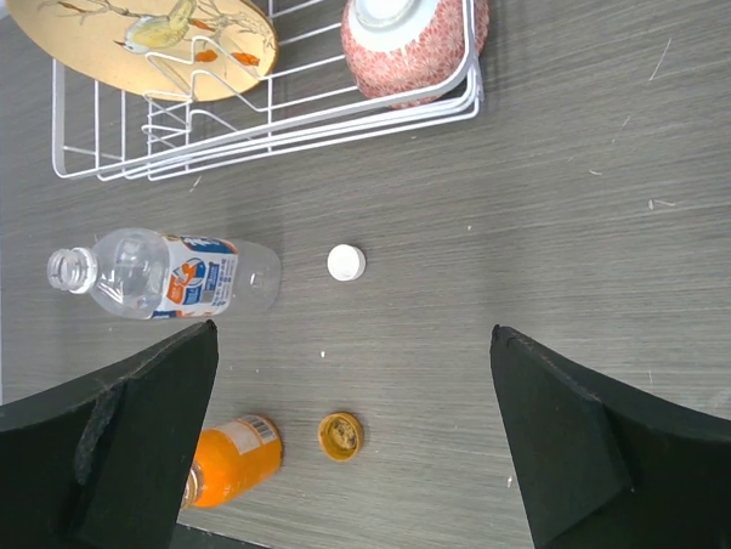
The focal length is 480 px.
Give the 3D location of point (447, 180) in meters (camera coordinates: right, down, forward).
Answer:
(0.066, -0.075, 0.382)

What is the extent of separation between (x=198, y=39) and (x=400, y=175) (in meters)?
0.213

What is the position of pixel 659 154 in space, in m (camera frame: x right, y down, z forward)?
(0.194, -0.079, 0.314)

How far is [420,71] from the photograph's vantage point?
0.334m

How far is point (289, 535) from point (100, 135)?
52.3 centimetres

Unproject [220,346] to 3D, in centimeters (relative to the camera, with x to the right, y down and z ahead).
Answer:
(-15.1, 7.5, 49.2)

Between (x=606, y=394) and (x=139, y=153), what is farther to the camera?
(x=139, y=153)

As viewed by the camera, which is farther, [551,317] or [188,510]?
[188,510]

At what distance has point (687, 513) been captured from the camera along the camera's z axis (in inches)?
2.41

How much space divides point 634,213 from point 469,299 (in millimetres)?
128

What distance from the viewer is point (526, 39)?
13.96 inches

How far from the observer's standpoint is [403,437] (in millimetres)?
396

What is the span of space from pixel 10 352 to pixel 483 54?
755 millimetres

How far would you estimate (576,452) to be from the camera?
0.089 m

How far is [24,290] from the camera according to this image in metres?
0.674

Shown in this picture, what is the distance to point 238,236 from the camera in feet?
1.585

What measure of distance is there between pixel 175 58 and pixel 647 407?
0.466 meters

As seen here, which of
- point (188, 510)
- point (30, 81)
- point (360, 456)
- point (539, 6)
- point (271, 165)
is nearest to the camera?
point (539, 6)

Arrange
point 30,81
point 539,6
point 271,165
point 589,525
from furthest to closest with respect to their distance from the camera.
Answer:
point 30,81 → point 271,165 → point 539,6 → point 589,525

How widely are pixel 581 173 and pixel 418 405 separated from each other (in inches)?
8.50

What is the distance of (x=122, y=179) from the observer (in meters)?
0.574

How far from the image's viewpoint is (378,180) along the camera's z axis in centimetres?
41.0
